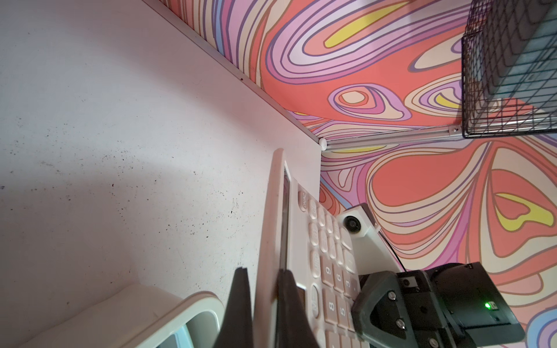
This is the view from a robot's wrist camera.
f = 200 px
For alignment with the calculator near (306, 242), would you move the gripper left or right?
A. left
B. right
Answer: B.
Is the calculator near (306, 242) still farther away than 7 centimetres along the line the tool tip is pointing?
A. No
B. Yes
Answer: A.
